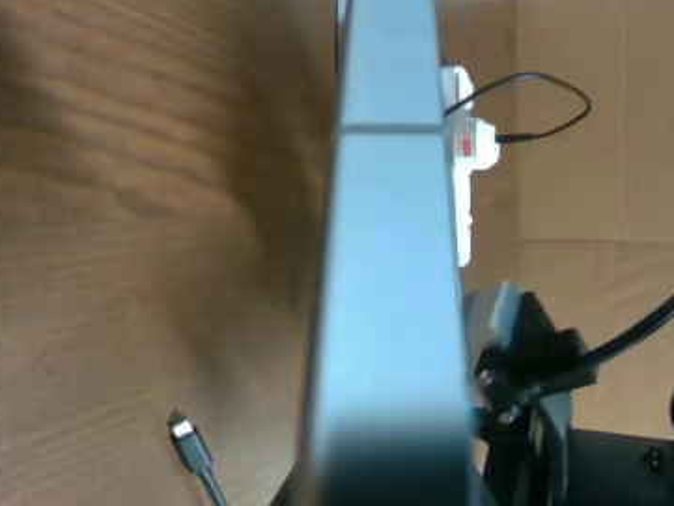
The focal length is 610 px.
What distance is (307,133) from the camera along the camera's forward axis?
398 millimetres

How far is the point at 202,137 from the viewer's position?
1.008 feet

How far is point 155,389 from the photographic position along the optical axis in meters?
0.284

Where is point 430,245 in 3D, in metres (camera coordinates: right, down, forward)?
(0.012, -0.001, 0.078)

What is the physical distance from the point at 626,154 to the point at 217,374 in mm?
813

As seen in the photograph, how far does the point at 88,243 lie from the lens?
24.8cm

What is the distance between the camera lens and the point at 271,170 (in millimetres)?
363

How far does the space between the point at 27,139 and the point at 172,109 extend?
0.078 m

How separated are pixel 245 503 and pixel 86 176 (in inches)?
8.01

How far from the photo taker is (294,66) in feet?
1.251

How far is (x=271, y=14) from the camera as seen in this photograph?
1.170ft

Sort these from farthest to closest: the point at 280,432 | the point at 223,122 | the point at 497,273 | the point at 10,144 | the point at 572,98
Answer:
the point at 572,98 > the point at 497,273 > the point at 280,432 > the point at 223,122 > the point at 10,144

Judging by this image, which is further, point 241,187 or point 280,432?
point 280,432

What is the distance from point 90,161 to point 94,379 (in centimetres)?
8.8

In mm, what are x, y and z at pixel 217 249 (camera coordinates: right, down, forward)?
(-61, -2, 321)

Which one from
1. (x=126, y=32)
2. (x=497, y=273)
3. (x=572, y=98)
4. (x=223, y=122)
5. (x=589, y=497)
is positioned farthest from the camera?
(x=572, y=98)

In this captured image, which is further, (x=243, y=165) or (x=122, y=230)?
(x=243, y=165)

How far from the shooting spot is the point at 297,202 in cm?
39.0

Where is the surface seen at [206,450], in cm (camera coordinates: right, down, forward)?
(-6.4, 9.8, 31.0)

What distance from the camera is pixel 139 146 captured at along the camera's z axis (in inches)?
10.63

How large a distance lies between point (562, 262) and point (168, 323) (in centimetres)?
82.0

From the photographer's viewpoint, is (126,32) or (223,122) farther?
(223,122)

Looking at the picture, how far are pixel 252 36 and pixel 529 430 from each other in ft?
0.825
